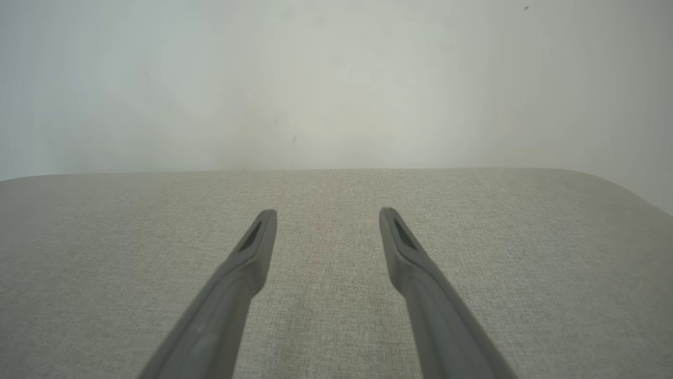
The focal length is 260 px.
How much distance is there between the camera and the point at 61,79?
0.488 meters

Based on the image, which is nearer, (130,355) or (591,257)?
(130,355)

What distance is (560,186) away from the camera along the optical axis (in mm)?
311

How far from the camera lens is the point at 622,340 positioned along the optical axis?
0.143 metres

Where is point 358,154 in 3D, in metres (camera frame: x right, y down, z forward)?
(0.040, -0.116, 0.519)

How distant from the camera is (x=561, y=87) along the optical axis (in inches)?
16.78

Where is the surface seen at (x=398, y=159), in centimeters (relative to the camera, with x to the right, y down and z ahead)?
(12.2, -10.5, 51.7)

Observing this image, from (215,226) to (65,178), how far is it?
1.103 feet

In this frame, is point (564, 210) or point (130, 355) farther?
point (564, 210)

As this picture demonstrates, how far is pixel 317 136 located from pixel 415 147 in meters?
0.192

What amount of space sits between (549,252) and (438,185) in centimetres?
13.7

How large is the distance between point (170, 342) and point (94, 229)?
11.11 inches

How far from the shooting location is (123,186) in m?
0.339

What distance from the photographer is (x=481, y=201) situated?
27.7cm

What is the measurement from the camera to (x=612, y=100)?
427 mm

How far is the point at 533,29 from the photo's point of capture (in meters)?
0.391

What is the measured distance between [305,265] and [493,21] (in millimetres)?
478

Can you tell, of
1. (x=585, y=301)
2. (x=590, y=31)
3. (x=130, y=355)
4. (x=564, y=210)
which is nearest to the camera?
(x=130, y=355)

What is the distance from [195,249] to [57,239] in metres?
0.151

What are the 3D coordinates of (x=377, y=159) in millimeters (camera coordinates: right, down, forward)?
(79, -106, 521)

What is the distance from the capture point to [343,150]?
517 millimetres

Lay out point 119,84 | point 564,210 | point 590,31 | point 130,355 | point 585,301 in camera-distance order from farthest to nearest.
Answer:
point 119,84 > point 590,31 > point 564,210 > point 585,301 > point 130,355

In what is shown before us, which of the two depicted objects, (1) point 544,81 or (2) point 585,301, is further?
(1) point 544,81
